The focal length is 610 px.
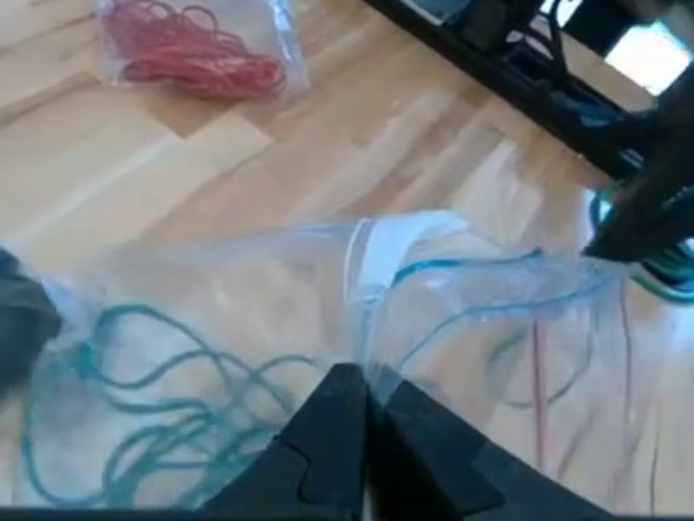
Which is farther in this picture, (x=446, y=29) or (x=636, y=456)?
(x=446, y=29)

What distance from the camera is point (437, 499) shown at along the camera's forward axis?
6.1 cm

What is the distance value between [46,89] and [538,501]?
1.360ft

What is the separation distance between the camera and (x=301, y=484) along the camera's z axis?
0.203 feet

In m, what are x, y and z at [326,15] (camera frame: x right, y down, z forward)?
(-0.020, -0.218, 0.554)

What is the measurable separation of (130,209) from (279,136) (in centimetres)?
13.0

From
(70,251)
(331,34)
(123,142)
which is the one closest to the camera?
(70,251)

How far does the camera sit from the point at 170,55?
41.9 centimetres

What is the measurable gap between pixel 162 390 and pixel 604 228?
216 mm

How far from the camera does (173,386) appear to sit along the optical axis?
0.987ft

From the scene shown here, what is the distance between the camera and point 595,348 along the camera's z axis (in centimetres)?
42.9

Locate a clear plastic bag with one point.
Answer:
[245, 350]

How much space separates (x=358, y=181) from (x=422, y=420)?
37.1cm

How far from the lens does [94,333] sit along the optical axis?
0.299 m

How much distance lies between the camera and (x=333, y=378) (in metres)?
0.096

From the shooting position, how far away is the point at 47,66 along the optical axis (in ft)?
1.310

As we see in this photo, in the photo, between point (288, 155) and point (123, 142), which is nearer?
point (123, 142)

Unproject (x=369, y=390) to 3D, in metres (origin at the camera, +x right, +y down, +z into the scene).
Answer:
(0.003, 0.020, 0.092)
